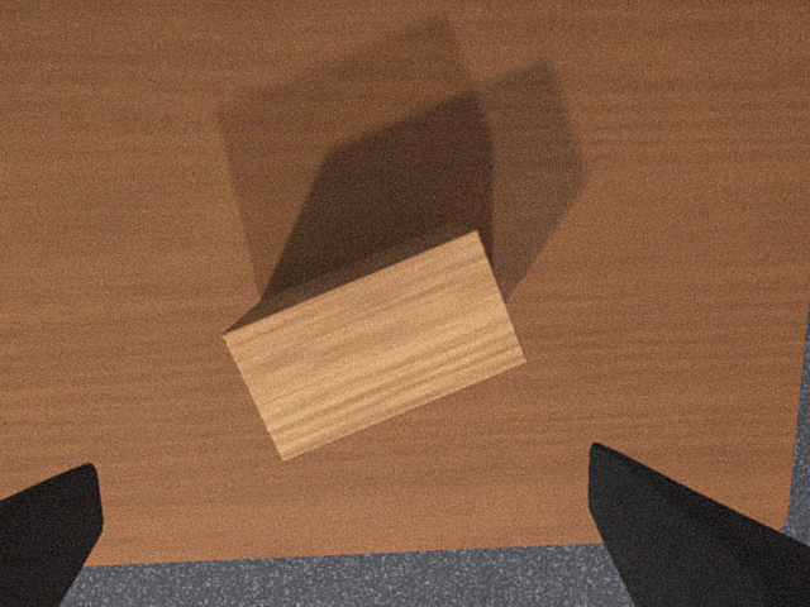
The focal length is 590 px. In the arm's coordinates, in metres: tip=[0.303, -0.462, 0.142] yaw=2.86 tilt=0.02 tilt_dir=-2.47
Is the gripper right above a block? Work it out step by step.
Block: pixel (375, 339)
Spot straight below the gripper: (361, 350)
Error right in the image ~ 0.006 m
Error up in the image ~ 0.004 m
Image right, in the arm's axes = (cos(yaw), sin(yaw)) = (cos(2.86), sin(2.86)) = (-0.961, 0.278)
Image up, in the arm's axes = (-sin(yaw), cos(yaw)) = (-0.278, -0.961)
Move = error right * image right + error up * image up = 0.006 * (-0.961, 0.278) + 0.004 * (-0.278, -0.961) = (-0.007, -0.002) m
Goal = tip + move = (0.303, -0.462) + (-0.007, -0.002) = (0.296, -0.464) m
Distance to move = sqrt((-0.007)**2 + (-0.002)**2) = 0.007 m
Lined up (within 0.02 m)? 0.007 < 0.02, so yes
